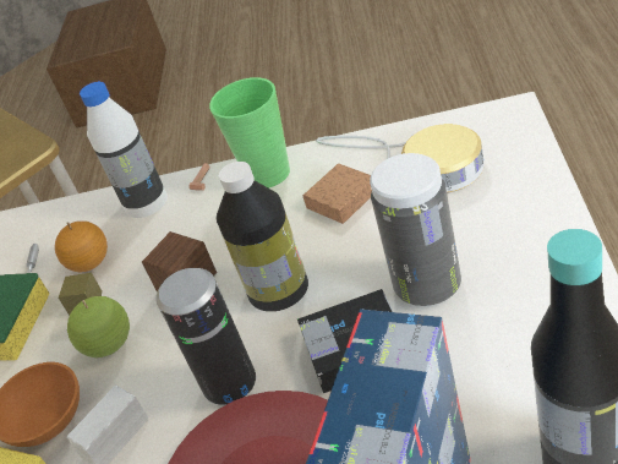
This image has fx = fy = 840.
I need to know which of the bottle at (122, 153) and the surface at (234, 372) is farther from the camera. Reply in plain English.
Depth comparison of the bottle at (122, 153) and the surface at (234, 372): the farther is the bottle at (122, 153).
Estimate the distance that separates the bottle at (122, 153) and the box at (339, 194). No need to be exact. Reply in plain English.
As the crow flies, the bottle at (122, 153) to the box at (339, 194) is 252 millimeters.
Is the surface at (290, 359) nearer to the point the photo was taken from than the box at (339, 194)?
Yep
I need the actual distance from the surface at (269, 125) to the surface at (220, 208), not the on-screen one. No need to be exact. Reply in plain English.
A straight line from the surface at (269, 125) to the surface at (220, 208) would be 182 millimeters long.
What's the range from the camera to the surface at (25, 440)? No need to be exact. Reply in plain English.
From where the picture was taken, the surface at (25, 440) is about 752 millimeters away.
What's the distance from my viewpoint to the surface at (269, 125)? No need to be exact. Reply in plain English.
The surface at (269, 125) is at a depth of 933 millimeters.
